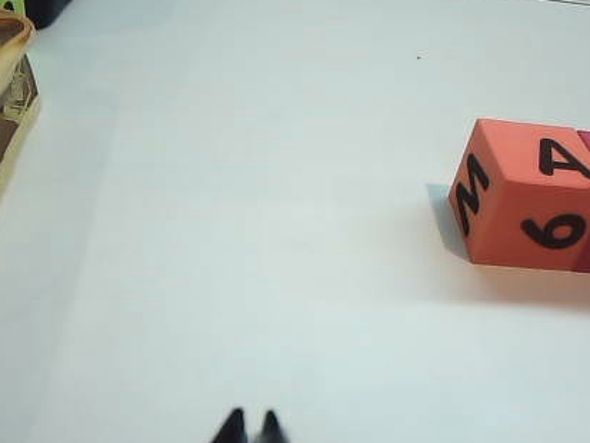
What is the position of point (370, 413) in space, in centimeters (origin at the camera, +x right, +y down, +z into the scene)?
(2.8, 6.9, 24.0)

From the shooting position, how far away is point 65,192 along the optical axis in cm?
30.7

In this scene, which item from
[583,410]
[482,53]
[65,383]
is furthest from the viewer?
[482,53]

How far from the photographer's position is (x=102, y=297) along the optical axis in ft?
0.866

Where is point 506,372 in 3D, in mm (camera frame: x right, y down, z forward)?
(85, 60, 262)

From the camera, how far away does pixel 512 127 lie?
1.020 ft

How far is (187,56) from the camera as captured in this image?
1.372ft

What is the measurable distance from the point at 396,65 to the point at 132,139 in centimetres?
20.1

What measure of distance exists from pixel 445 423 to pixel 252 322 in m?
0.082

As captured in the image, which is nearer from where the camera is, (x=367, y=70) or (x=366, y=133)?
(x=366, y=133)

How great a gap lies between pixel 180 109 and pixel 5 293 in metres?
0.153

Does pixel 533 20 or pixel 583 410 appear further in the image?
pixel 533 20

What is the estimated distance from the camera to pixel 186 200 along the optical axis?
314 mm

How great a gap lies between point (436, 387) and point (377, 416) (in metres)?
0.028

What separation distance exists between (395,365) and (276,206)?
0.330ft

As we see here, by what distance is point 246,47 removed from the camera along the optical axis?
17.31 inches

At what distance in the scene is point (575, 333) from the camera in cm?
28.4

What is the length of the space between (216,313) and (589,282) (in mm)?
177

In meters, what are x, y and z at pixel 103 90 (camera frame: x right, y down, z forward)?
(-0.111, -0.076, 0.376)

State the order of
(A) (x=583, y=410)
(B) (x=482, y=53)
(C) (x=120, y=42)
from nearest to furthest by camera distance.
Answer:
(A) (x=583, y=410) → (C) (x=120, y=42) → (B) (x=482, y=53)

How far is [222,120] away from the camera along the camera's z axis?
1.211ft

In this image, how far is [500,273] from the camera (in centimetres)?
30.5

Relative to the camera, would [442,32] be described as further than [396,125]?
Yes
